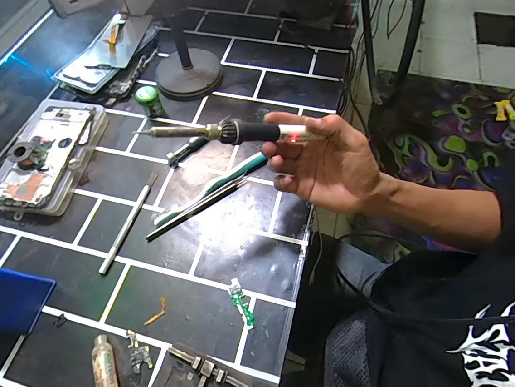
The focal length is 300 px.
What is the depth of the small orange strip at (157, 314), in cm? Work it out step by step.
Edges: (164, 298), (145, 326)
Real span across the view ≈ 3.6 cm
Apparent span = √((164 - 145)² + (326 - 298)²) = 34 px
Distance from the camera = focal length · real span / apparent span = 300 · 3.6 / 34 = 31.8 cm
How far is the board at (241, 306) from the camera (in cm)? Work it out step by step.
Edges: (231, 280), (252, 328)
Real span across the view ≈ 5.7 cm
Apparent span = √((252 - 231)² + (328 - 280)²) = 52 px
Distance from the camera = focal length · real span / apparent span = 300 · 5.7 / 52 = 32.9 cm
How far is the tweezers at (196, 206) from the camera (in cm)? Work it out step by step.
Edges: (146, 240), (246, 177)
Real span across the view ≈ 14.7 cm
Apparent span = √((246 - 146)² + (240 - 177)²) = 118 px
Distance from the camera = focal length · real span / apparent span = 300 · 14.7 / 118 = 37.4 cm
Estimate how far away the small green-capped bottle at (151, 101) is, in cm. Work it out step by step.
Edges: (143, 85), (154, 118)
Real span across the view ≈ 5.0 cm
Apparent span = √((154 - 143)² + (118 - 85)²) = 35 px
Distance from the camera = focal length · real span / apparent span = 300 · 5.0 / 35 = 42.9 cm
